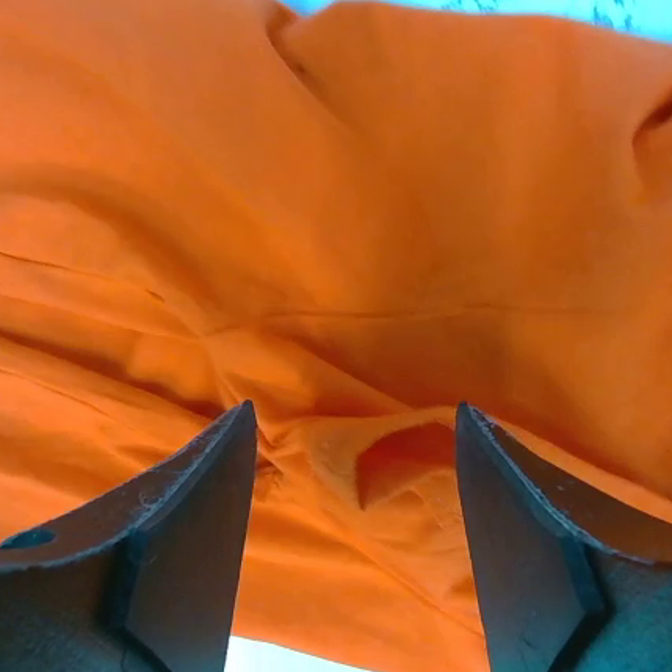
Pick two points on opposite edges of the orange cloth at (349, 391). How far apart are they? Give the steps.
Physical span ~ 21.7 cm
Opposite edges: (322, 653), (389, 6)
Apparent span = sqrt((389 - 322)**2 + (653 - 6)**2) = 650 px
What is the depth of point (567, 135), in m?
0.16
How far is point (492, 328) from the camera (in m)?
0.18
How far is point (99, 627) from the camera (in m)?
0.06
